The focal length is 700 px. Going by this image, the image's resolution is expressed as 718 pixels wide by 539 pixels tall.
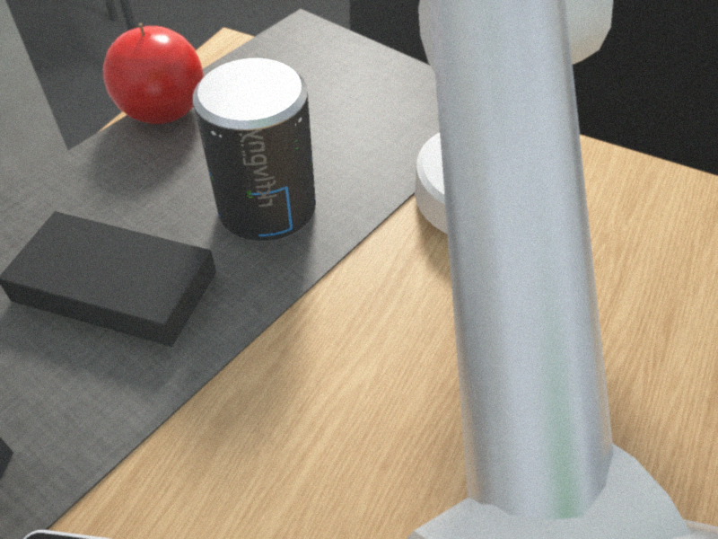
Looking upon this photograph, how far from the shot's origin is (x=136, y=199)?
0.54 meters

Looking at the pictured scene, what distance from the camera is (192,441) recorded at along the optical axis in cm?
41.4

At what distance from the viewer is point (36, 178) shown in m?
0.56

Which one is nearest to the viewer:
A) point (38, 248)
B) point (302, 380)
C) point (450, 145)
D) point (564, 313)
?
point (564, 313)

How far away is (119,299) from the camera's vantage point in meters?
0.45

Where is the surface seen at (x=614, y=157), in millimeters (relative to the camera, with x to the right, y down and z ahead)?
(209, -92, 575)

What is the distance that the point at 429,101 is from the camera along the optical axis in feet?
2.04

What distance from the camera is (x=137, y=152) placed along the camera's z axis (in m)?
0.58

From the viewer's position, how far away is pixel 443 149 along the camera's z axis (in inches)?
12.03

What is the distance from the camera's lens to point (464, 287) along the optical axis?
287 mm

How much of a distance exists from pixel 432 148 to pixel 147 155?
0.768 feet

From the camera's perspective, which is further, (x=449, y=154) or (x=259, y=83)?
(x=259, y=83)

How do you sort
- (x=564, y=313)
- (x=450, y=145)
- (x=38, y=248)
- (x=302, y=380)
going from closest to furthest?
(x=564, y=313) < (x=450, y=145) < (x=302, y=380) < (x=38, y=248)

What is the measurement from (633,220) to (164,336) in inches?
13.76

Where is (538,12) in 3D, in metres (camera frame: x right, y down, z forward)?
(0.074, -0.106, 0.290)

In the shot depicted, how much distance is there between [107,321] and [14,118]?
621mm

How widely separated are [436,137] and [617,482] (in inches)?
12.78

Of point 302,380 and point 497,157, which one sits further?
point 302,380

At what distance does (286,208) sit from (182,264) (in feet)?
0.27

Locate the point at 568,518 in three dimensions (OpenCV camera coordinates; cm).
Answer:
(7.8, 9.2, 25.9)

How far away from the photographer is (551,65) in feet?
0.95

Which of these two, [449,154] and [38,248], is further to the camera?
[38,248]

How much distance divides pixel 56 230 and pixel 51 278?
0.04 meters
